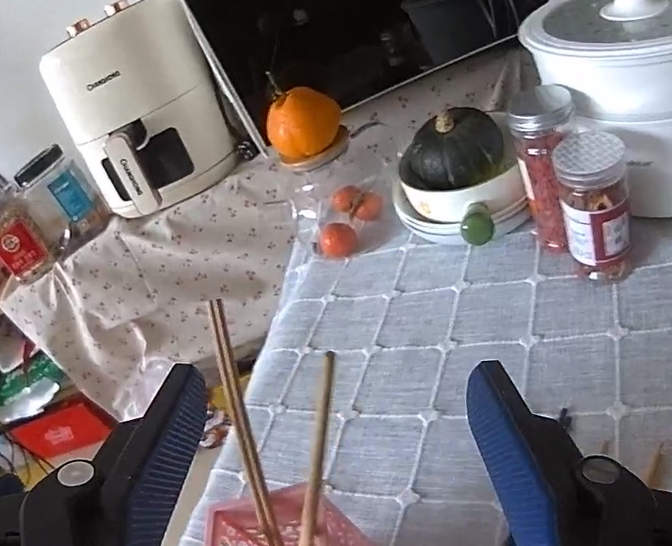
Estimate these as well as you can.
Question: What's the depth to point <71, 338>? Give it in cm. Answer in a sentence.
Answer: The estimated depth of point <71, 338> from the camera is 77.7 centimetres.

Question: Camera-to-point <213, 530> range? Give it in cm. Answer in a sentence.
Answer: From the look of it, point <213, 530> is 26.1 centimetres from the camera.

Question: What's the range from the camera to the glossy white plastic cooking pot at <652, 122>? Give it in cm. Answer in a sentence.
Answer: Seen from the camera, the glossy white plastic cooking pot at <652, 122> lies at a depth of 33.4 centimetres.

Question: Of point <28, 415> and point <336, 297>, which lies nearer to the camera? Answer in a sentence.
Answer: Of point <28, 415> and point <336, 297>, the lower depth value goes to point <336, 297>.

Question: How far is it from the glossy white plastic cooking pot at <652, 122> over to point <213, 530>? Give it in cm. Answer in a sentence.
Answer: The glossy white plastic cooking pot at <652, 122> and point <213, 530> sit about 42.0 centimetres from each other.

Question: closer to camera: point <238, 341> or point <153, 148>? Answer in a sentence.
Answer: Weighing point <238, 341> against point <153, 148> for camera distance, the nearer is point <153, 148>.

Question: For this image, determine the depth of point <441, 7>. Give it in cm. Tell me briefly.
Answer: The distance from the camera to point <441, 7> is 55.8 centimetres.

